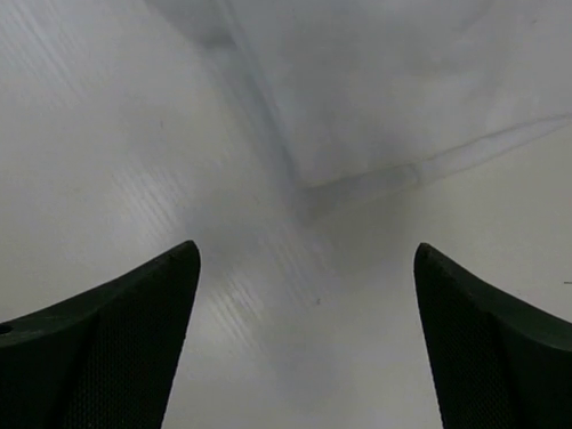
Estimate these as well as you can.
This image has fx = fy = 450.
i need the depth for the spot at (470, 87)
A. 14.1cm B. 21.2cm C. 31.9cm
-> B
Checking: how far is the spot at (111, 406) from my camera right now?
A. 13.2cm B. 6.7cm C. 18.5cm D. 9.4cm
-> D
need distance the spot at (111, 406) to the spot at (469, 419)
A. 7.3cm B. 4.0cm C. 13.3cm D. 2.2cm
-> A
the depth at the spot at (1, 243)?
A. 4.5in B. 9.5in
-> B
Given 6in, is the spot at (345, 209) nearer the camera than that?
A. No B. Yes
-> A
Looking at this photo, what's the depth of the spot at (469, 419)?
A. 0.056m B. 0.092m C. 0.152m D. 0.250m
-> B
